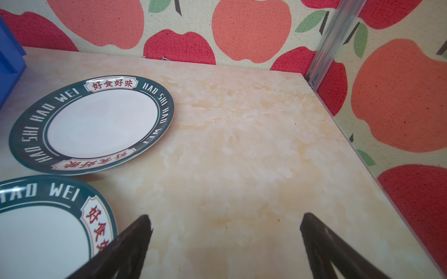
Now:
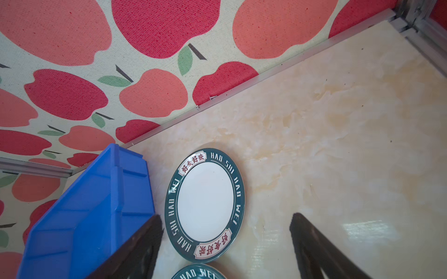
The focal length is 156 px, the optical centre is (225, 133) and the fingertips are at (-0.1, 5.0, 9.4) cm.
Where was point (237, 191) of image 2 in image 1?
[162, 119]
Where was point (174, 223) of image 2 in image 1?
[34, 130]
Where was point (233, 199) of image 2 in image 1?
[153, 124]
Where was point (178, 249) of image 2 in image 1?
[21, 157]
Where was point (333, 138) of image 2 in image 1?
[261, 112]
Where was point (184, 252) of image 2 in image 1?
[32, 161]
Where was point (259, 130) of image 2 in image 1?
[204, 90]
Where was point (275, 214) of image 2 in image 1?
[196, 148]
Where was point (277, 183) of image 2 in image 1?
[208, 127]
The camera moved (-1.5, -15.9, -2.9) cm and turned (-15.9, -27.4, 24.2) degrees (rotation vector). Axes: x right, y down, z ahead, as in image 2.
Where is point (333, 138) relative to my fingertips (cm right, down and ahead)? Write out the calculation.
Match in image 1: (261, 112)
Lens distortion: small
With the camera's turn undone = (261, 112) rotated by (15.9, 27.4, -24.2) degrees = (336, 14)
Disparity in y = 14 - 138 = -124 px
Pixels from centre = 14 - 133 = -119 px
Depth = (focal length * move down - pixels from centre * move ahead) / disparity = (156 * (-15.9) - (-119) * (-2.9)) / (-124) = (-2480.4 - 345.1) / (-124) = -2825.5 / (-124) = 22.8 cm
Right of the camera = (x - centre x) * depth / focal length = (333 - 225) * 22.8 / 156 = 15.8 cm
Down from the camera = (y - centre y) * depth / focal length = (138 - 133) * 22.8 / 156 = 0.7 cm
Offset = (right, down, depth) - fingertips = (15.8, 0.7, 22.8) - (-0.1, 5.0, 9.4) = (15.9, -4.3, 13.4) cm
Would the fingertips close on that exact spot? no
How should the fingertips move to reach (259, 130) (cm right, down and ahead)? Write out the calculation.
Match in image 1: (204, 90)
Lens distortion: small
With the camera's turn undone = (204, 90) rotated by (15.9, 27.4, -24.2) degrees = (252, 35)
Disparity in y = 35 - 130 = -95 px
Pixels from centre = 35 - 133 = -98 px
Depth = (focal length * move down - pixels from centre * move ahead) / disparity = (156 * (-15.9) - (-98) * (-2.9)) / (-95) = (-2480.4 - 284.2) / (-95) = -2764.6 / (-95) = 29.1 cm
Right of the camera = (x - centre x) * depth / focal length = (259 - 225) * 29.1 / 156 = 6.3 cm
Down from the camera = (y - centre y) * depth / focal length = (130 - 133) * 29.1 / 156 = -0.6 cm
Offset = (right, down, depth) - fingertips = (6.3, -0.6, 29.1) - (-0.1, 5.0, 9.4) = (6.4, -5.6, 19.7) cm
Would the fingertips close on that exact spot? no
